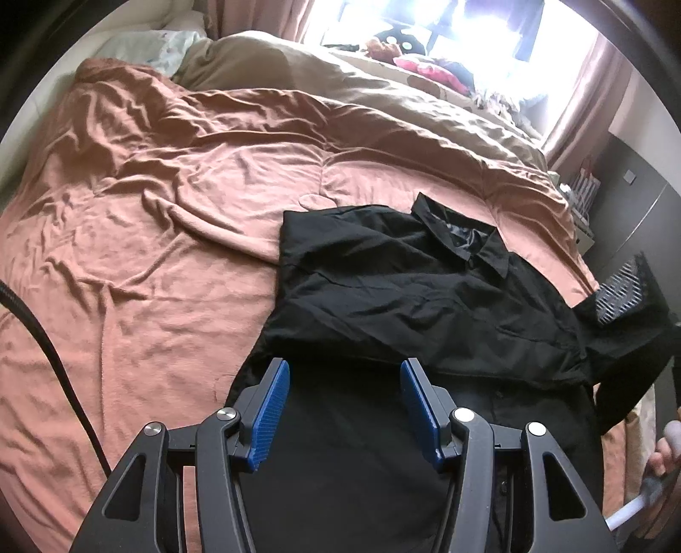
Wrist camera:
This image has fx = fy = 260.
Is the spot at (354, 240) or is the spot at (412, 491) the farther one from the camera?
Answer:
spot at (354, 240)
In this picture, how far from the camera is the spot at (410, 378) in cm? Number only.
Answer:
10.1
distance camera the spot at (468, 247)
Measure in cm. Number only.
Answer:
37.5
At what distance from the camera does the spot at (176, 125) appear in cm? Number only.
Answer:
37.5
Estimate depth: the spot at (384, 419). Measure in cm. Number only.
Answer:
19.0
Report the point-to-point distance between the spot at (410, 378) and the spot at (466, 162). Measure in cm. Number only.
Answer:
62.8
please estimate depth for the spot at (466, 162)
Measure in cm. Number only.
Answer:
53.6
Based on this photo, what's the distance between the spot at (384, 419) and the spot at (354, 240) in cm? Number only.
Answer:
18.5
